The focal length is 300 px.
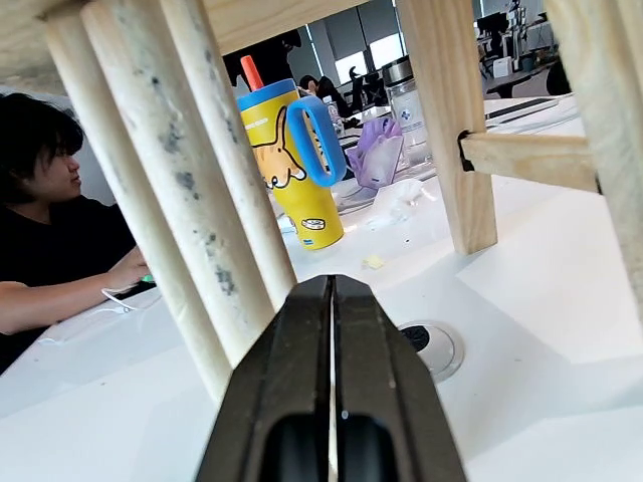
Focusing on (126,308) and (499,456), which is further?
(126,308)

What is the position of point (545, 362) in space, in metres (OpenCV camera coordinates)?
(0.128, 0.059, 0.180)

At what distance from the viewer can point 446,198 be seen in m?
0.26

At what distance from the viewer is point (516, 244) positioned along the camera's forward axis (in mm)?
281

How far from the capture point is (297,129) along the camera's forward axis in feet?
1.19

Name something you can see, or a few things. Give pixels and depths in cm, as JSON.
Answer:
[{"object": "yellow cup", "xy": [292, 161], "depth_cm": 38.3}, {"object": "crossbar", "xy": [522, 159], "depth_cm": 16.3}]

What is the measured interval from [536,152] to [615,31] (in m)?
0.07

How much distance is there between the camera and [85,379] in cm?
36.1

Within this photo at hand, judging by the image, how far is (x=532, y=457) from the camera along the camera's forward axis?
14.2 centimetres

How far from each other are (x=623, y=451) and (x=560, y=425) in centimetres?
2.5

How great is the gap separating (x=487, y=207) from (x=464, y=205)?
0.02 m

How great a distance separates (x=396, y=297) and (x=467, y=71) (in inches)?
7.06

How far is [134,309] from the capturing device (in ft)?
1.66

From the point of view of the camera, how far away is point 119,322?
19.00 inches

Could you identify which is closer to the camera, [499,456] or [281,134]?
[499,456]

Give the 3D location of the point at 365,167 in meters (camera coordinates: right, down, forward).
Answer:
(0.066, -0.169, 0.538)

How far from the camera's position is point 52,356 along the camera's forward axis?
460mm

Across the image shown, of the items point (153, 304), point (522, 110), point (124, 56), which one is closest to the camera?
point (124, 56)
